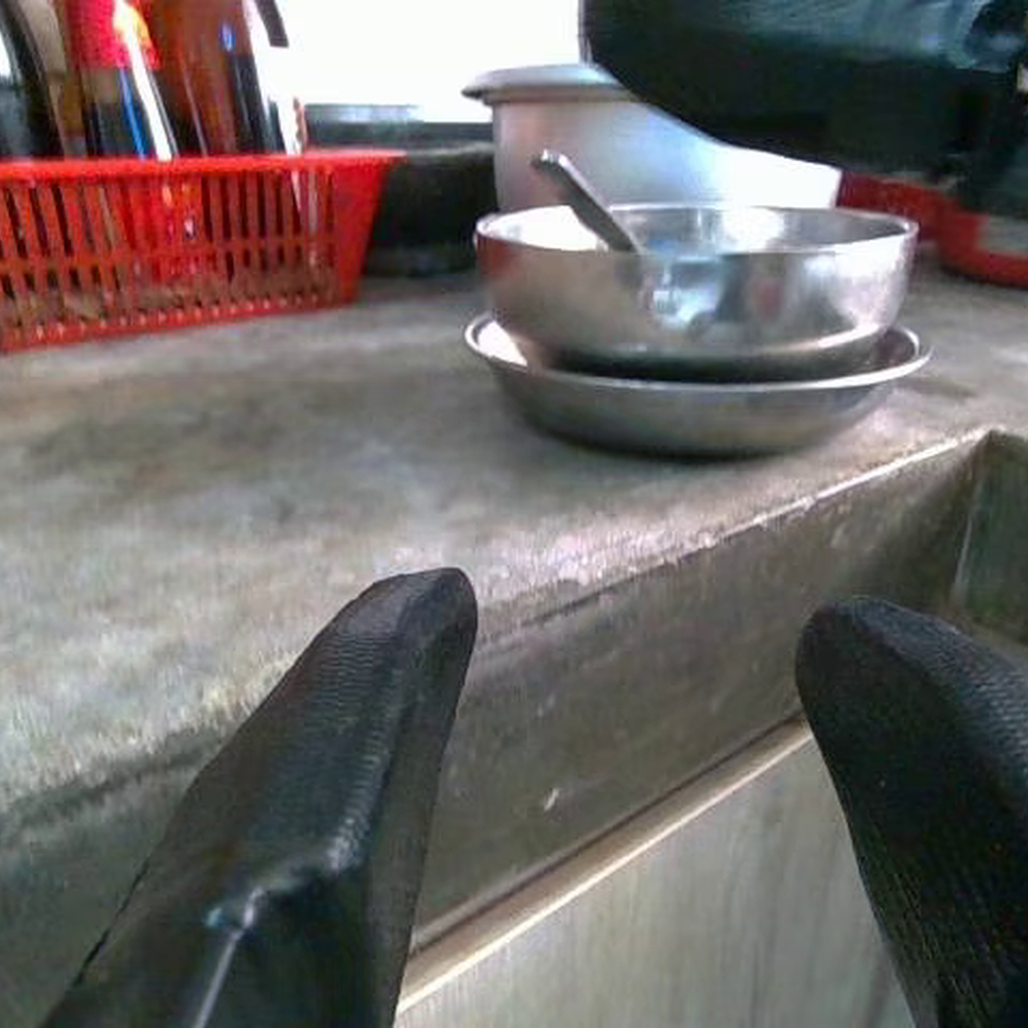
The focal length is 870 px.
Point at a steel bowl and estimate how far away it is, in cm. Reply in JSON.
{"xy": [733, 294], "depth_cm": 24.4}
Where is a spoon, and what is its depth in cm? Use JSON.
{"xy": [575, 191], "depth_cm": 26.4}
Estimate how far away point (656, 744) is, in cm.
24.5
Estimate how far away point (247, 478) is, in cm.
26.8
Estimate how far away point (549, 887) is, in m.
0.237
